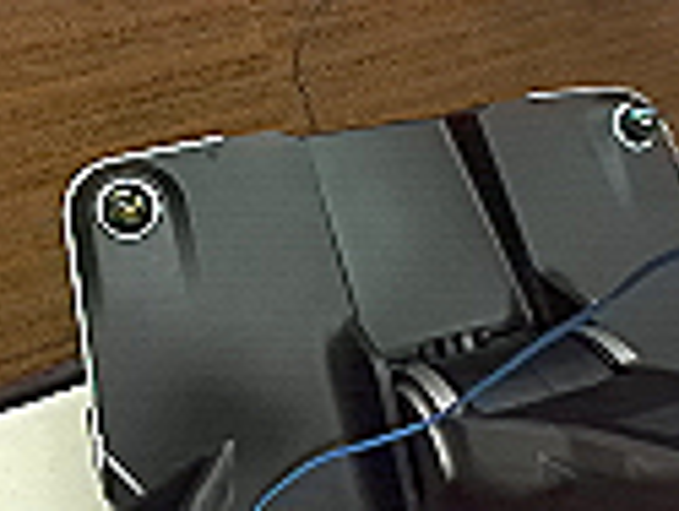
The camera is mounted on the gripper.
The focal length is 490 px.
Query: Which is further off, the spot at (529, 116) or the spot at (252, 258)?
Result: spot at (529, 116)
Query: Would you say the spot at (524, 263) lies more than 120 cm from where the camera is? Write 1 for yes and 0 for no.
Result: 0
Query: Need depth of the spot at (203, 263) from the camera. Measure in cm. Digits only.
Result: 42.4
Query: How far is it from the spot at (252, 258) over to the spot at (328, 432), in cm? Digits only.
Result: 16.2
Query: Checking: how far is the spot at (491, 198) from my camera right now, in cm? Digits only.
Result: 53.3
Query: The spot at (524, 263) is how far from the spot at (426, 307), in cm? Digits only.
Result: 11.1
